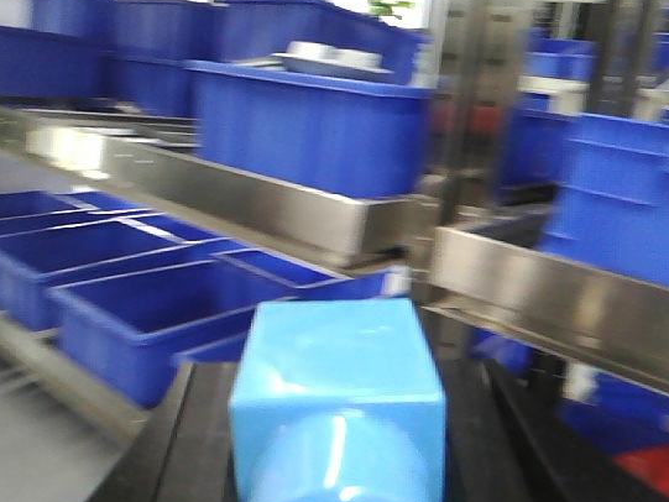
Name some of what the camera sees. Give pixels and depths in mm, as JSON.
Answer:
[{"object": "light blue block", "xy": [311, 334], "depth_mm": 107}]

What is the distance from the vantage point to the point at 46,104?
1.553 m

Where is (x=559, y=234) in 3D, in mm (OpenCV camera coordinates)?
(239, -18, 656)

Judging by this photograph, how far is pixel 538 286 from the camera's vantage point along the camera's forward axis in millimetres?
642

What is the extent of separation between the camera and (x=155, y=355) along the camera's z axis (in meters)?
1.257

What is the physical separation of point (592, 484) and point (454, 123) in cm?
71.7

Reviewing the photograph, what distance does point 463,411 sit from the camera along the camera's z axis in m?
0.102

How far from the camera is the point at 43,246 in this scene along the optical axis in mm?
1735

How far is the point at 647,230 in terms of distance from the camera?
1.962 feet

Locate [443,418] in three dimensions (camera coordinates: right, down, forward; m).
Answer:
(0.016, 0.025, 0.091)

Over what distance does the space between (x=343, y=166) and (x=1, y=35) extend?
1.113 metres

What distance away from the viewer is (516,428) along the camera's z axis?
0.312 ft

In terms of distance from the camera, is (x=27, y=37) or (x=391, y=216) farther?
(x=27, y=37)

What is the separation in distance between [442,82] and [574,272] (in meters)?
0.287

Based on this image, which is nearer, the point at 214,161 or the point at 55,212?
the point at 214,161

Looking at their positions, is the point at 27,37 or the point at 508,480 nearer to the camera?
the point at 508,480

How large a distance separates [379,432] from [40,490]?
5.594 ft

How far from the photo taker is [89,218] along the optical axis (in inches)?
76.00
